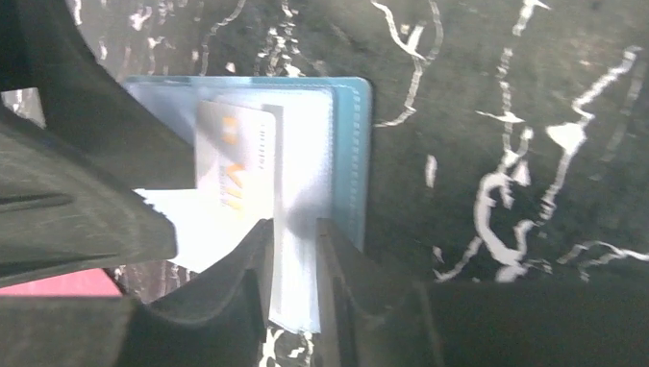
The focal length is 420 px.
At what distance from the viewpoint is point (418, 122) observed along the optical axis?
0.136m

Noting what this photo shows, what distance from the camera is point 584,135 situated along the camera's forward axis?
11.0 centimetres

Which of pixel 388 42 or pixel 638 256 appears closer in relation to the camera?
pixel 638 256

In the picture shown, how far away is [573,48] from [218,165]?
13.5cm

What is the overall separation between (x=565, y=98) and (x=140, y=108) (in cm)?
16.9

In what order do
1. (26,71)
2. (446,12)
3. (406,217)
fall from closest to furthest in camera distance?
(446,12) → (406,217) → (26,71)

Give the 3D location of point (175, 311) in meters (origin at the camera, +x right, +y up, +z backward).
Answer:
(-0.025, -0.021, -0.068)

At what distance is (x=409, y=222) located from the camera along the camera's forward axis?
0.145 metres

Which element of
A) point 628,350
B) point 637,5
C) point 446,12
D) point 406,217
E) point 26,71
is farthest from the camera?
point 26,71

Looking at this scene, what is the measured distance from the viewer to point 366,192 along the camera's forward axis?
0.502 ft

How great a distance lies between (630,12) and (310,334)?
0.519ft

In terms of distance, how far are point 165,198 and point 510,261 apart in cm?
16.4

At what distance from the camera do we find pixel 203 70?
19.6cm

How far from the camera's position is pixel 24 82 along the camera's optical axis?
0.574 feet

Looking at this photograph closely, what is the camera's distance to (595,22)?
4.07 inches

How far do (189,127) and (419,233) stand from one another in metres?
0.115

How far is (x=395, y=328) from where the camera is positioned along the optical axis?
1.78 inches

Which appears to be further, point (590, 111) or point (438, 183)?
point (438, 183)

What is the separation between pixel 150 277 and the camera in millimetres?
270

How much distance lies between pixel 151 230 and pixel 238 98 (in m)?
0.066

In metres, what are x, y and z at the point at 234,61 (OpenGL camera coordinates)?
(-0.040, 0.055, -0.182)

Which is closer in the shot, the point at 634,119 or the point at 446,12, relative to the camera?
the point at 634,119

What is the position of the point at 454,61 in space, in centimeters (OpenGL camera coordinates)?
(3.8, 3.7, -12.5)
